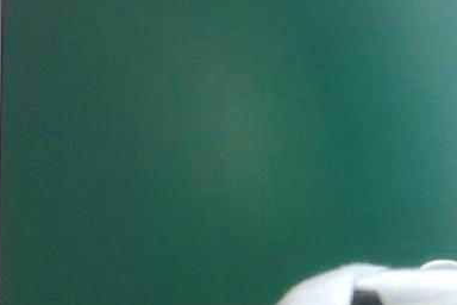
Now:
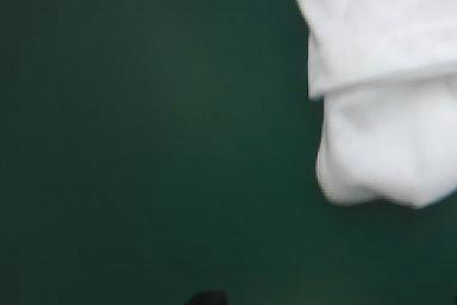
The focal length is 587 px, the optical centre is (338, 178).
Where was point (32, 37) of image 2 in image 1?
[160, 26]
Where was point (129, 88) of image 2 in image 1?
[217, 67]
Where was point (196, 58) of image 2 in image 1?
[268, 55]
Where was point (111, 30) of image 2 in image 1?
[214, 29]
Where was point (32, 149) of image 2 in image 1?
[140, 98]
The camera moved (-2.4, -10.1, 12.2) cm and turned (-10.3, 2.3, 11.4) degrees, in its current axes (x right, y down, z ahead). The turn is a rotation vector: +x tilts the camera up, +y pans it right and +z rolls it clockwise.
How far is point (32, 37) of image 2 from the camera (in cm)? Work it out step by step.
Same point in image 1: (160, 26)
Lens distortion: small
With the camera's turn undone = (160, 26) rotated by (10.3, -2.3, -11.4) degrees = (83, -51)
Shift in y = -51 - 37 = -88 px
Pixels from centre = -51 - 178 = -229 px
Depth = (focal length · move down - pixels from centre · move ahead) / shift = (587 · (-10.1) - (-229) · 12.2) / (-88) = (-5928.7 - (-2793.8)) / (-88) = -3134.9 / (-88) = 35.6 cm
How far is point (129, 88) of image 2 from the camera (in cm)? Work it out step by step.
Same point in image 1: (217, 67)
Lens distortion: small
With the camera's turn undone = (217, 67) rotated by (10.3, -2.3, -11.4) degrees = (154, -18)
Shift in y = -18 - 88 = -106 px
Pixels from centre = -18 - 178 = -196 px
Depth = (focal length · move down - pixels from centre · move ahead) / shift = (587 · (-10.1) - (-196) · 12.2) / (-106) = (-5928.7 - (-2391.2)) / (-106) = -3537.5 / (-106) = 33.4 cm
